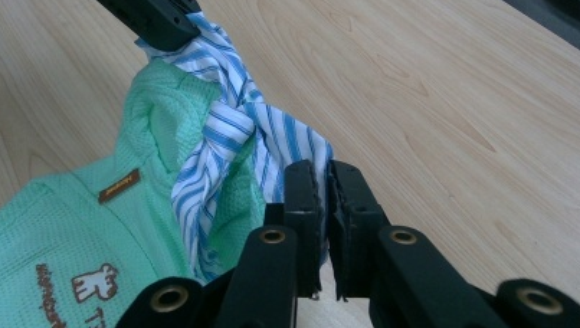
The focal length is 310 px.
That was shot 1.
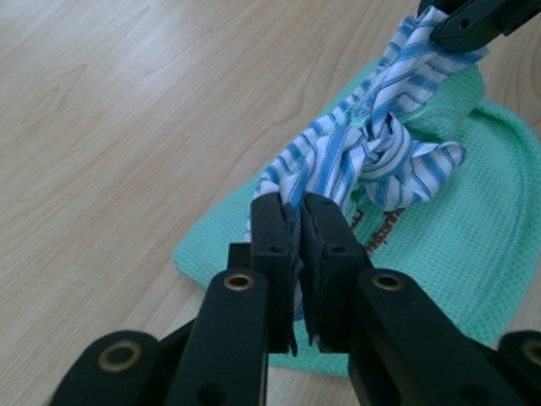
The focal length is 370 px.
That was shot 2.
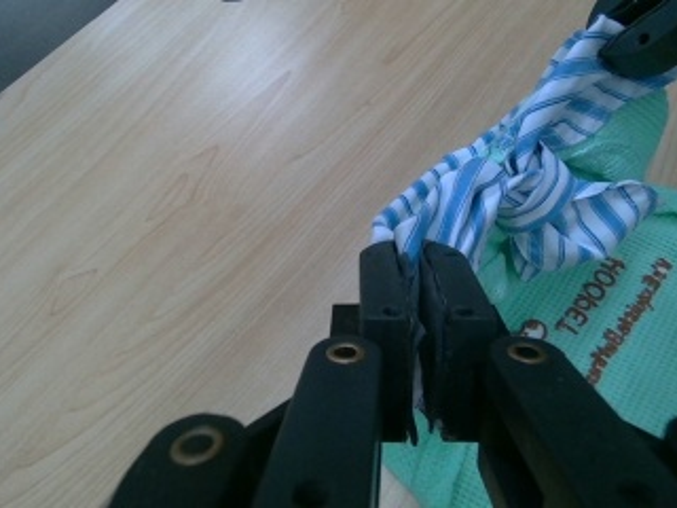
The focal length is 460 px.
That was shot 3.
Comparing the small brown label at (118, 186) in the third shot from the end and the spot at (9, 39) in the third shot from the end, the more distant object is the spot at (9, 39) in the third shot from the end.
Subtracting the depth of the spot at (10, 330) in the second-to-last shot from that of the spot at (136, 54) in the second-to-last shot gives eighty-three millimetres.
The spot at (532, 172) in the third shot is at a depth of one hundred twenty millimetres.
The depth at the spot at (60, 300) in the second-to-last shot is one hundred eighty-three millimetres.
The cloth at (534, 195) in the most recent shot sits one hundred twenty-one millimetres from the camera.
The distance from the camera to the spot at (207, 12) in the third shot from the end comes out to three hundred three millimetres.
